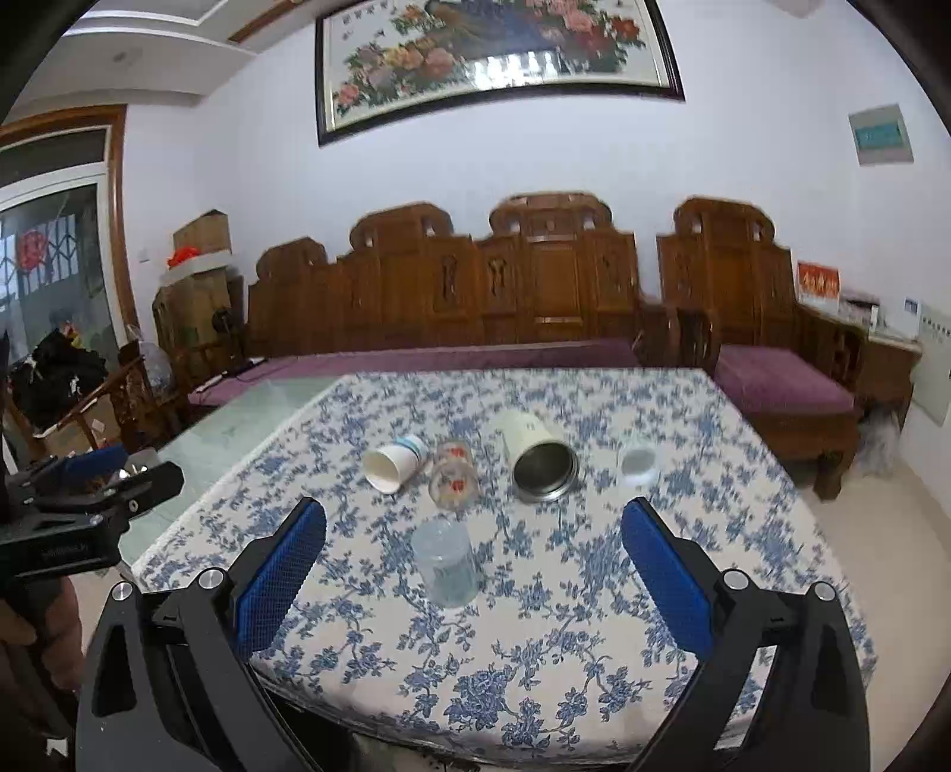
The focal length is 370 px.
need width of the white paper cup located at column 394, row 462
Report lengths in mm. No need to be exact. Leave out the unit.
64
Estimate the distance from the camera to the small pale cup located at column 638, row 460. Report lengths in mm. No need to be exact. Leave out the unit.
463
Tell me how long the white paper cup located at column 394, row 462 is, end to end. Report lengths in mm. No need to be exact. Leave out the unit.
105
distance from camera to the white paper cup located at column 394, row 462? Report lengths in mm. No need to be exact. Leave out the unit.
499
